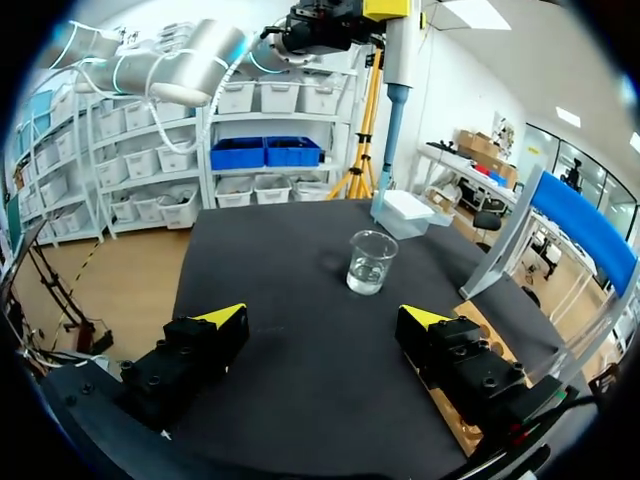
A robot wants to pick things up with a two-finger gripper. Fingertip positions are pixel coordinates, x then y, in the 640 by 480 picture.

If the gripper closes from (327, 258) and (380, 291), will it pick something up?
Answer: No

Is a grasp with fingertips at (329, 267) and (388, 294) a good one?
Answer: No

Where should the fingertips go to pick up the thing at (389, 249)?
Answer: [[342, 249], [398, 267]]

